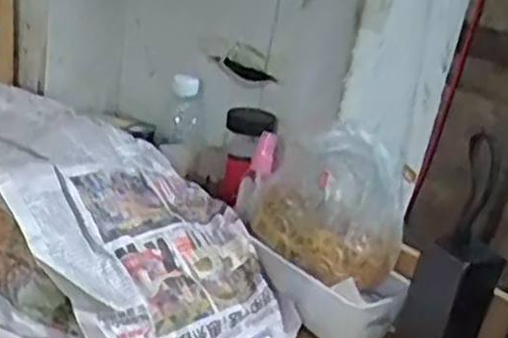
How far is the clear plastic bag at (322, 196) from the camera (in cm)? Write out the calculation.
Opposite edges: (255, 187), (384, 279)
Real size ≈ 15.6 cm
Size in pixels = √((384 − 255)² + (279 − 187)²) = 158 px
Focal length ≈ 750 px
Distance from the camera = focal length × real size / size in pixels = 750 × 15.6 / 158 = 74.1 cm
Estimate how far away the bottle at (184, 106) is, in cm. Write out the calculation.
Opposite edges: (184, 74), (184, 140)
Real size ≈ 7.7 cm
Size in pixels = 140 − 74 = 66 px
Distance from the camera = focal length × real size / size in pixels = 750 × 7.7 / 66 = 87.5 cm
